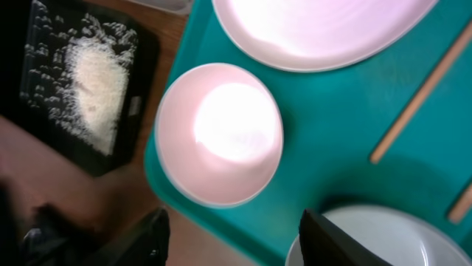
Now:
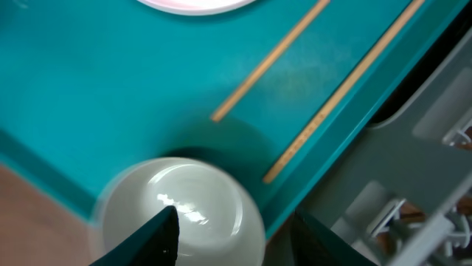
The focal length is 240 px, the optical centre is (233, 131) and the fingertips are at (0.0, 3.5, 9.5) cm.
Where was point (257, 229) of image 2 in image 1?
out of view
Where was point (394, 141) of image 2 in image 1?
out of view
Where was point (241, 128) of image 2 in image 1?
[406, 163]
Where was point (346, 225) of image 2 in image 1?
out of view
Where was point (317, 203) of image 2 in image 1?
out of view
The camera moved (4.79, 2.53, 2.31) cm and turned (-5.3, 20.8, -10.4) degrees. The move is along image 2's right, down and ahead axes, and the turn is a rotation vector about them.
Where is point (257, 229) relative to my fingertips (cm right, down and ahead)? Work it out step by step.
Match in image 1: out of view, so can't triangulate
Depth ≈ 16.9 cm
Right of the camera = (x - centre x) · depth / focal length = (257 - 233) · 16.9 / 240 = 1.7 cm
Down from the camera = (y - centre y) · depth / focal length = (229 - 131) · 16.9 / 240 = 6.9 cm
From the fingertips = (right, down, depth) - fingertips = (1.7, 6.9, 16.9) - (0.0, 3.5, 9.5) = (1.7, 3.4, 7.4) cm
Between the fingers? no
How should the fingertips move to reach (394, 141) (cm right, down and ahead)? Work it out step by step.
Match in image 1: out of view, so can't triangulate
Depth ≈ 15.6 cm
Right of the camera = (x - centre x) · depth / focal length = (394 - 233) · 15.6 / 240 = 10.5 cm
Down from the camera = (y - centre y) · depth / focal length = (141 - 131) · 15.6 / 240 = 0.7 cm
From the fingertips = (right, down, depth) - fingertips = (10.5, 0.7, 15.6) - (0.0, 3.5, 9.5) = (10.5, -2.8, 6.1) cm
Between the fingers? no
